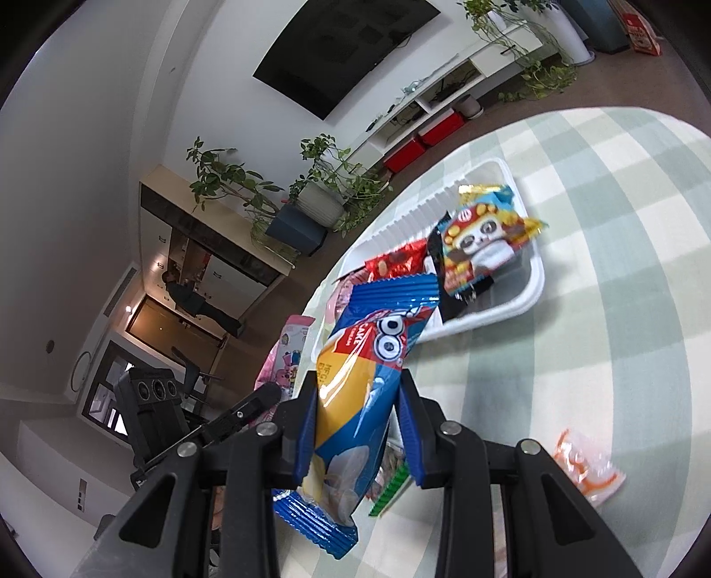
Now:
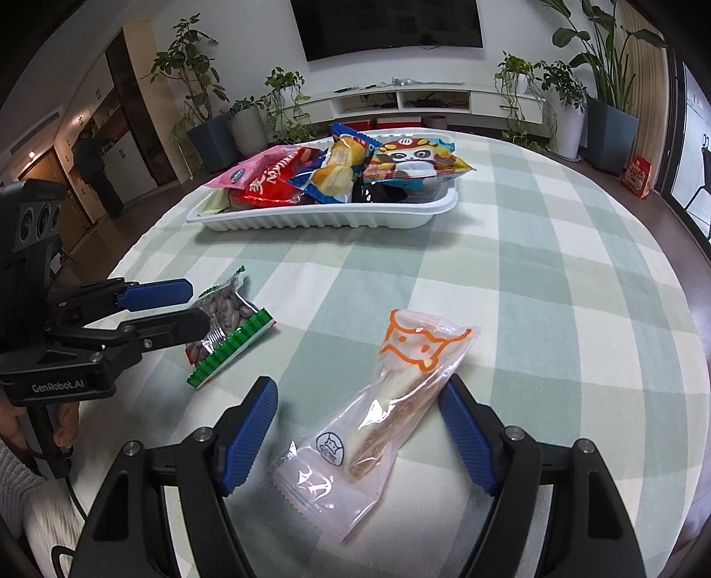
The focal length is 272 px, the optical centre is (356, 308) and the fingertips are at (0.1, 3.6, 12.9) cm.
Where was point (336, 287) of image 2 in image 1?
[467, 408]
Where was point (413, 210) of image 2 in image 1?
[510, 312]
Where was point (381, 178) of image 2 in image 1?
[463, 284]
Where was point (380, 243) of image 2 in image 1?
[492, 342]
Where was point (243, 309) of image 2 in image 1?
[396, 452]
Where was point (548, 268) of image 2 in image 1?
[653, 297]
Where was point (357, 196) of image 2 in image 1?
[449, 306]
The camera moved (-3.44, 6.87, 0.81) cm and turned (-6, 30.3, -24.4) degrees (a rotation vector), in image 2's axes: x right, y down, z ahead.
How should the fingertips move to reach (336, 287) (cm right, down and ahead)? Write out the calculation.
In image 1: (467, 408)
Lens distortion: too large to triangulate
Depth ≈ 17.4 cm
Right of the camera = (x - centre x) · depth / focal length = (336 - 356) · 17.4 / 272 = -1.3 cm
Down from the camera = (y - centre y) · depth / focal length = (287 - 308) · 17.4 / 272 = -1.3 cm
Offset = (right, down, depth) - fingertips = (-1.3, -1.3, 17.4) - (0.1, 3.6, 12.9) = (-1.4, -4.9, 4.5) cm
Would closing now pinch that exact spot? no
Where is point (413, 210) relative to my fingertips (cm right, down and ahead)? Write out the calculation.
In image 1: (510, 312)
Lens distortion: too large to triangulate
Depth ≈ 16.5 cm
Right of the camera ≈ 3.7 cm
Down from the camera ≈ -6.3 cm
Offset = (right, down, depth) - fingertips = (3.7, -6.3, 16.5) - (0.1, 3.6, 12.9) = (3.6, -9.9, 3.6) cm
Would closing now pinch that exact spot? no
